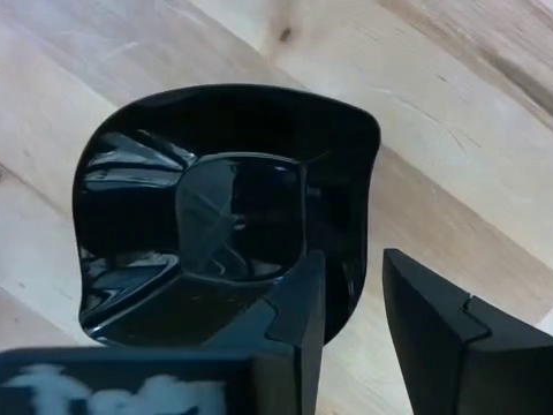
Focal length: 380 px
Q: Is the black dish at (214,208) less than 2.6 centimeters from where the fingers end? Return a boolean.
A: False
